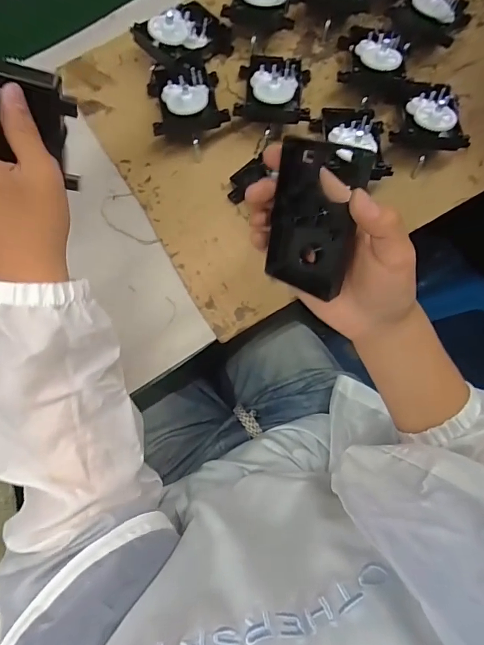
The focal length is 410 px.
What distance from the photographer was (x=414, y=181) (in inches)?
18.74

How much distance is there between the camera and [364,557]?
23.8 centimetres

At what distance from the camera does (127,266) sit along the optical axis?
1.464 ft

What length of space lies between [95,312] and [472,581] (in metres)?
0.296

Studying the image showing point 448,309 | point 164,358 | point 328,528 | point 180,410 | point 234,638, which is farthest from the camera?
point 448,309

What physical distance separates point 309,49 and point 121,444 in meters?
0.508

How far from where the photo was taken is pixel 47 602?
27.7 centimetres

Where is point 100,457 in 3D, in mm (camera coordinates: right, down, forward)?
(-112, 107, 321)

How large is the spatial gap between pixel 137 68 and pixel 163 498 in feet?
1.701

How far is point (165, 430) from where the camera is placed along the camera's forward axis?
533 mm

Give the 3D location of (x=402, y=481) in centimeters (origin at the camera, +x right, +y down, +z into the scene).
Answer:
(10.8, 10.7, 27.3)

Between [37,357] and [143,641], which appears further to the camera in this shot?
[37,357]

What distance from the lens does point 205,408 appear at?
0.573 metres

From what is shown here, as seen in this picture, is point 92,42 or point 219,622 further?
point 92,42

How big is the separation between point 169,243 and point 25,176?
194 millimetres

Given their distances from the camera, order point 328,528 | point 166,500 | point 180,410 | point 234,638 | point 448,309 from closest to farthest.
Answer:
point 234,638 < point 328,528 < point 166,500 < point 180,410 < point 448,309

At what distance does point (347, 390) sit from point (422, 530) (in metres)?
0.295

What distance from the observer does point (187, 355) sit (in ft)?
1.415

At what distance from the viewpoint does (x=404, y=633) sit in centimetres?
18.6

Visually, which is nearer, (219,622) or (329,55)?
(219,622)

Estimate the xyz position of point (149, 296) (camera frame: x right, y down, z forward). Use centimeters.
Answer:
(-10.1, -2.8, 44.5)

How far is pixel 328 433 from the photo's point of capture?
0.481 m

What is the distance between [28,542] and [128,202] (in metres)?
0.342
